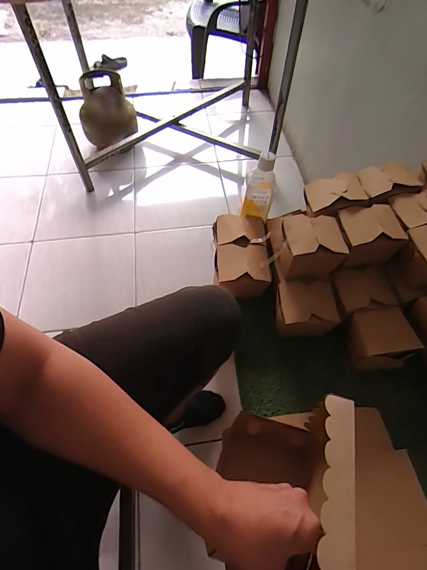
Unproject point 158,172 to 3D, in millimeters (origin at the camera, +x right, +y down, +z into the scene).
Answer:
(-286, -578, 1666)

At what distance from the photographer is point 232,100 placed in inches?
72.48

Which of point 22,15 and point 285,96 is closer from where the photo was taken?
point 22,15

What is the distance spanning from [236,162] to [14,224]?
1067 mm

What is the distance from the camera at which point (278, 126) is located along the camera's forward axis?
1312 millimetres

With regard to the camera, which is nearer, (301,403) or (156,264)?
(301,403)

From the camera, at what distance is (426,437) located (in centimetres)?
53.1

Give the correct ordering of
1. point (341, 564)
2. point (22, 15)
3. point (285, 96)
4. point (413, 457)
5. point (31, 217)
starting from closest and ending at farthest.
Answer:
point (341, 564) < point (413, 457) < point (22, 15) < point (285, 96) < point (31, 217)

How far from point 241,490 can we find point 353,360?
0.325 meters

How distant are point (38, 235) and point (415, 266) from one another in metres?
1.309

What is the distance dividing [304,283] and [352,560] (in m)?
0.388

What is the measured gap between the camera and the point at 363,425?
539 mm

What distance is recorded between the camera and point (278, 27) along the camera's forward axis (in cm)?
170.2

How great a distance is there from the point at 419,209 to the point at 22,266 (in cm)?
135.9

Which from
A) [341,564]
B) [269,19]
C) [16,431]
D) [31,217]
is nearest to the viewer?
[341,564]

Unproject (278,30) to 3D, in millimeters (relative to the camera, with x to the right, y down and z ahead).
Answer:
(348, -1364, 1731)

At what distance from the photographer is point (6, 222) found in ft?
4.654

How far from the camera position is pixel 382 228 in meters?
0.538

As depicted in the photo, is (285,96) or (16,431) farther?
(285,96)

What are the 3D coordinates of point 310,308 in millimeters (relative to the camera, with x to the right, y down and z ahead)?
(167, 41, 555)

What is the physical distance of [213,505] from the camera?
1.030 ft

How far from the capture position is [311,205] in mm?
596

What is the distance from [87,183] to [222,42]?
1391mm
